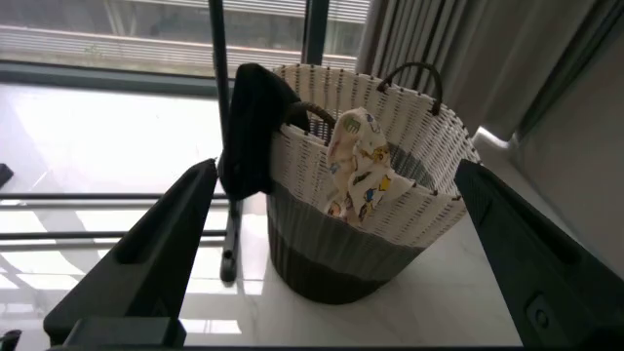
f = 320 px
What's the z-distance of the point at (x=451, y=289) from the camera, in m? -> It's roughly 0.879 meters from the lens.
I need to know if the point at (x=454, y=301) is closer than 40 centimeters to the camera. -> no
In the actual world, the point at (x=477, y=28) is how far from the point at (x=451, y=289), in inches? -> ~36.5 inches
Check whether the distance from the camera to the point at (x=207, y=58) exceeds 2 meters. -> no
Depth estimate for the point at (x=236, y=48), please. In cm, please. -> Estimated at 137.0 centimeters.
